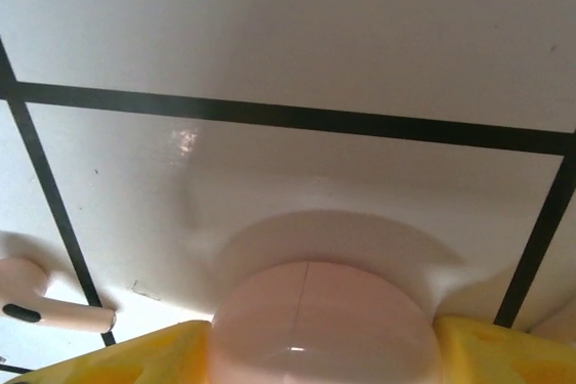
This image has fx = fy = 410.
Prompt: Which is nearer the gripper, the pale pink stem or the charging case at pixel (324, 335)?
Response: The charging case is the closer one.

